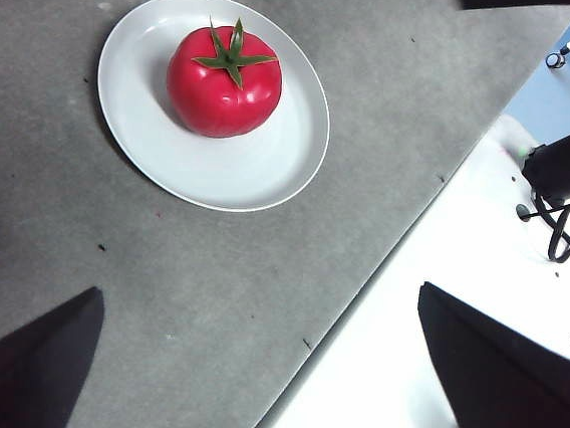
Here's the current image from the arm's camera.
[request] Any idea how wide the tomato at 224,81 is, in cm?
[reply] ~7.9 centimetres
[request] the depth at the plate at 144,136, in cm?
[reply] ~32.6 centimetres
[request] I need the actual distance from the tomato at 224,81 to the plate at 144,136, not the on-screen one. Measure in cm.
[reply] ~7.2 centimetres
